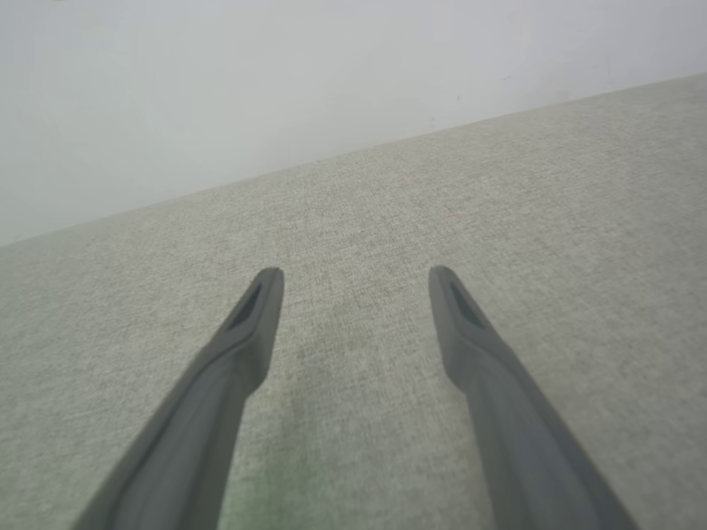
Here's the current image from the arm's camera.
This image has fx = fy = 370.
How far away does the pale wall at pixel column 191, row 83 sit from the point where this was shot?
41.9 cm.
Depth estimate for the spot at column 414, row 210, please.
19.3 cm.
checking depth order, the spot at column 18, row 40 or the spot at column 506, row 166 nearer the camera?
The spot at column 506, row 166.
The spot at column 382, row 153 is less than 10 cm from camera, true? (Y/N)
N.
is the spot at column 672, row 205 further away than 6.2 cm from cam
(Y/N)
Y.
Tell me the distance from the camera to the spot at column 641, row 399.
9.5 cm.
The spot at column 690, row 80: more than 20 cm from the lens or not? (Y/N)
Y.
